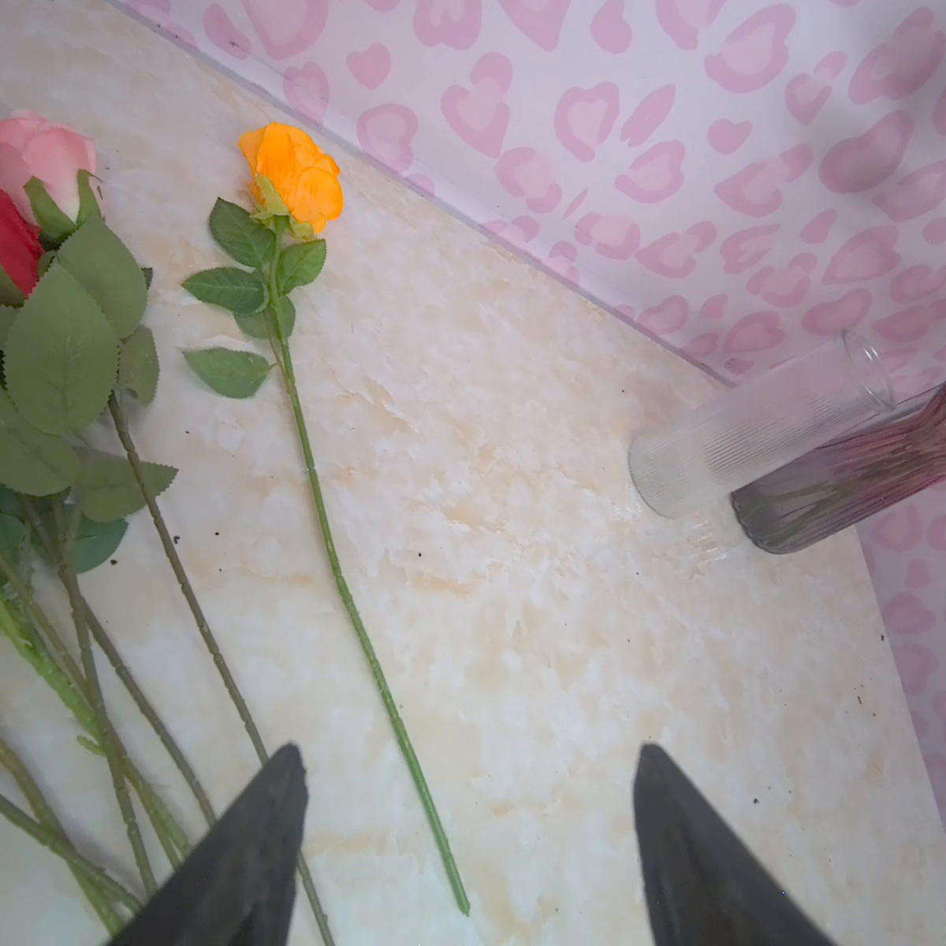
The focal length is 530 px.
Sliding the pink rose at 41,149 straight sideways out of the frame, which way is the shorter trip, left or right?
left
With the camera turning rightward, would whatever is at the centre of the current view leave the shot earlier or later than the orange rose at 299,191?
later
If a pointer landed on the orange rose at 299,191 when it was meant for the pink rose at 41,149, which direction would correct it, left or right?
left
